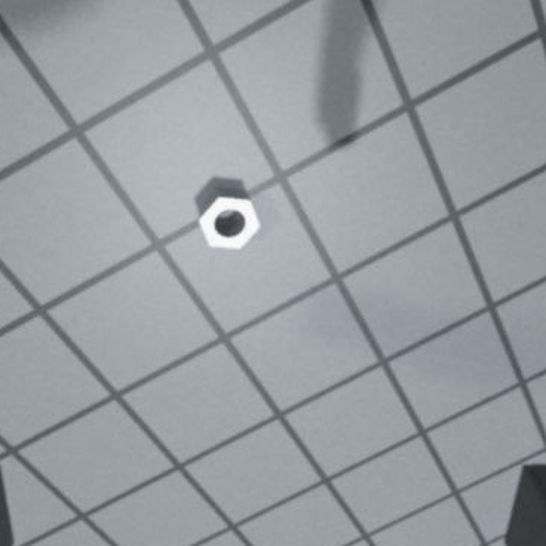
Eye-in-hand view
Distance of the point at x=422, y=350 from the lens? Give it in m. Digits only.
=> 0.207
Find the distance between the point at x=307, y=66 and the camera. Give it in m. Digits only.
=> 0.153
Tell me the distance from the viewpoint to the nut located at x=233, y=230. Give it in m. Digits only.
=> 0.168
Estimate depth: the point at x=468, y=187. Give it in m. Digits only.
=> 0.179
